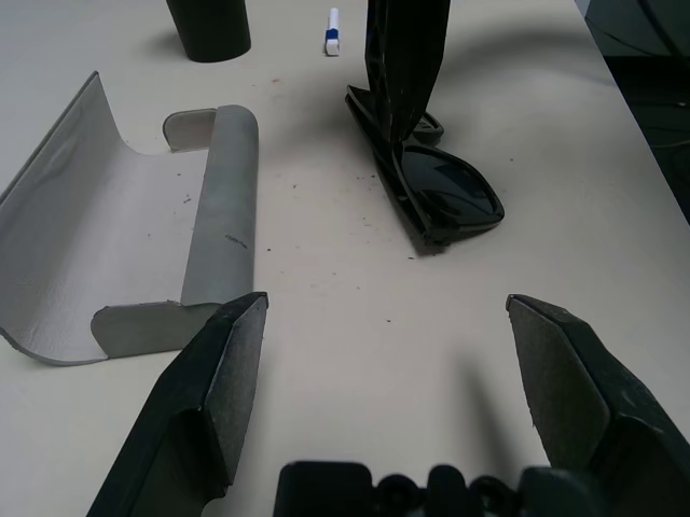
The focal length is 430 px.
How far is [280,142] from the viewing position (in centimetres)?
26.4

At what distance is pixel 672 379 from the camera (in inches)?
5.52

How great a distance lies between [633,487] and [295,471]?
2.23 inches

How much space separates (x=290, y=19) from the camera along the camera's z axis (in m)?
0.434

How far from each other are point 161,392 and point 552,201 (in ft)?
0.636

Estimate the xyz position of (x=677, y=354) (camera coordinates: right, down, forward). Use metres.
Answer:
(0.116, 0.032, 0.146)

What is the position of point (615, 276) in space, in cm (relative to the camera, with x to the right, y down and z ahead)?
(11.0, 0.6, 17.2)

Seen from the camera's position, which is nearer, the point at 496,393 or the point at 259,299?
the point at 259,299

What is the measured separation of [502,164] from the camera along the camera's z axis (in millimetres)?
231

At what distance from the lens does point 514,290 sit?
17.1 centimetres

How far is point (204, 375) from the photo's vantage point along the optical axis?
83 millimetres

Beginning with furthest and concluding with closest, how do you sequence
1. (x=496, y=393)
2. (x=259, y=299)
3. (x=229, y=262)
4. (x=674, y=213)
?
(x=674, y=213), (x=229, y=262), (x=496, y=393), (x=259, y=299)

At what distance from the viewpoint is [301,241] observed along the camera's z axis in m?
0.200

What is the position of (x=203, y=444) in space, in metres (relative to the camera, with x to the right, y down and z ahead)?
(-0.027, 0.034, 0.079)

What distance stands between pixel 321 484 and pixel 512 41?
388 mm

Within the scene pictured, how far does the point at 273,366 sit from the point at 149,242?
9.9 centimetres

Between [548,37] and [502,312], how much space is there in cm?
30.0

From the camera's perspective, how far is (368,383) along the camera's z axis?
147 mm

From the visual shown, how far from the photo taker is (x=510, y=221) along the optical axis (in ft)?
0.652

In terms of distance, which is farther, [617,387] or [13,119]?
[13,119]

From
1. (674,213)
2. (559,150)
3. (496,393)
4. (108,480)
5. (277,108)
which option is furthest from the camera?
(277,108)

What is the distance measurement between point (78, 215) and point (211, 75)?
0.647 feet

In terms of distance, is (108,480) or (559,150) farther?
(559,150)
